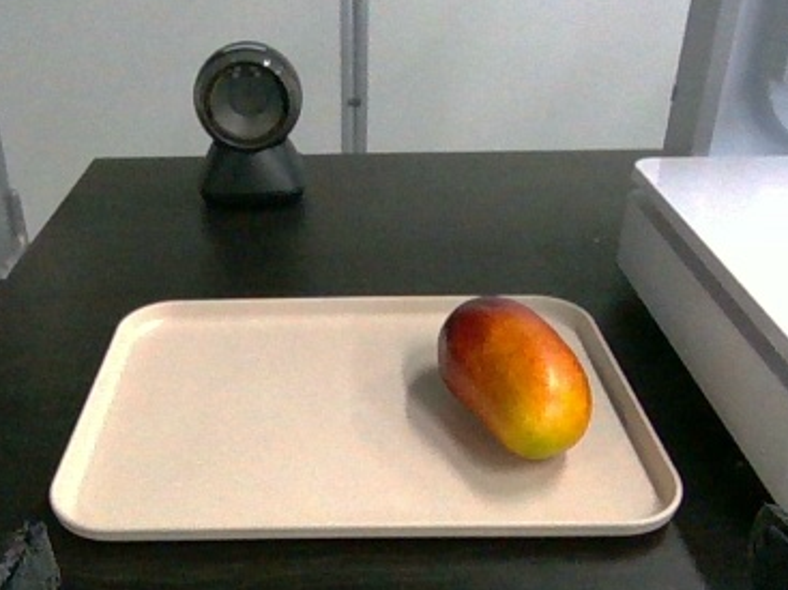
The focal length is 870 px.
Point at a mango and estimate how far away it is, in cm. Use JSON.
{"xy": [507, 365], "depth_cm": 44.0}
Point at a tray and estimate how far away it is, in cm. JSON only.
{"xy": [241, 419], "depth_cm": 48.9}
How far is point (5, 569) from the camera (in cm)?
8.7
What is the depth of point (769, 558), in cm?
8.9
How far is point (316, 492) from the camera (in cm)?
43.4
